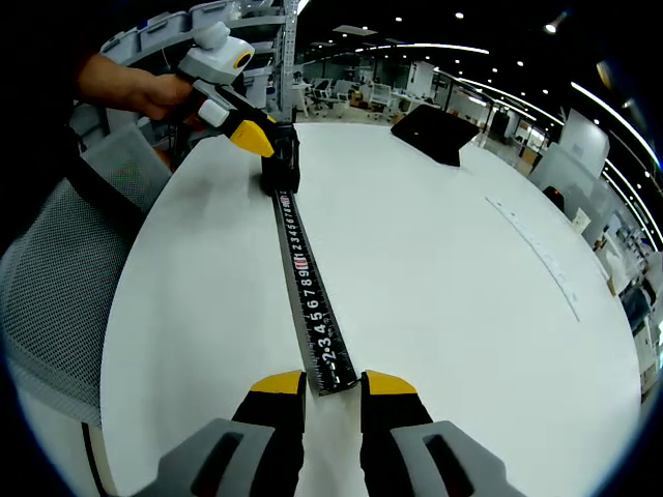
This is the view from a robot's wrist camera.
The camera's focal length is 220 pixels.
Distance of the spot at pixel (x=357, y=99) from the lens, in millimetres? about 3559 millimetres
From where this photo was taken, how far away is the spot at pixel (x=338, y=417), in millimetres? about 112 millimetres
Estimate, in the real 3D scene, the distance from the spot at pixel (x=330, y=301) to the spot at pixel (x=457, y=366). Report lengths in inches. about 5 inches
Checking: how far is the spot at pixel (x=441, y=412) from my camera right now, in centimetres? about 12 centimetres
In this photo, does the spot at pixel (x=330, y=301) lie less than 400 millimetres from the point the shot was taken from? yes
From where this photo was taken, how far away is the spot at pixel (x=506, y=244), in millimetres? about 252 millimetres
